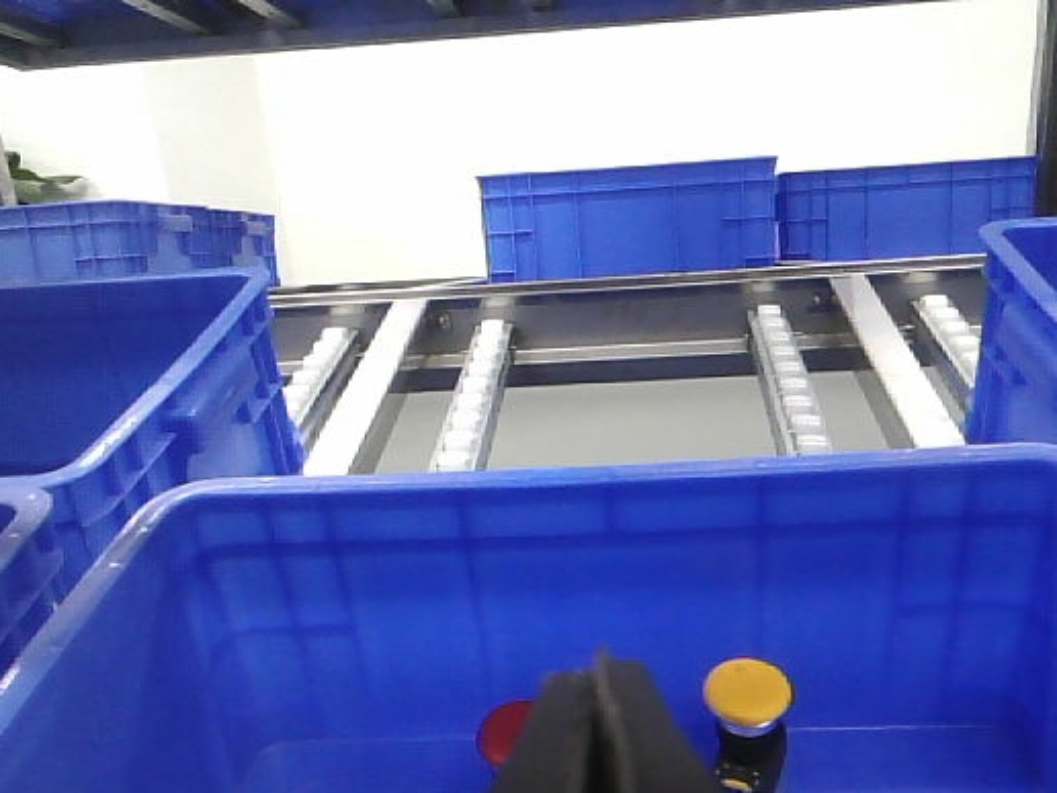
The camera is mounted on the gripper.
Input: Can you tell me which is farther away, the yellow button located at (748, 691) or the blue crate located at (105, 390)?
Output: The blue crate.
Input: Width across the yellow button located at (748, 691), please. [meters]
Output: 0.038 meters.
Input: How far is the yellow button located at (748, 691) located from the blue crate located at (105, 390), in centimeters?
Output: 59.9 centimeters.
